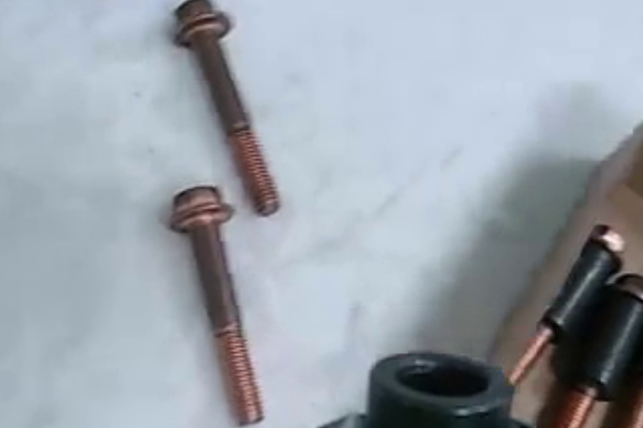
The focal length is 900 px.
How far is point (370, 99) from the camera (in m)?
0.33
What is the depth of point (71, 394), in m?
0.26
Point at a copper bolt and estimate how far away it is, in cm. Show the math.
Position in the image: (201, 25)
Edges: (189, 1), (279, 194)
Size in the image = √((279 − 189)² + (194 − 1)²) = 213 px
Real size ≈ 7.1 cm
Depth = focal length × real size ÷ size in the image = 900 × 7.1 ÷ 213 = 30.0 cm
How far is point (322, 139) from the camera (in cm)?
31.7
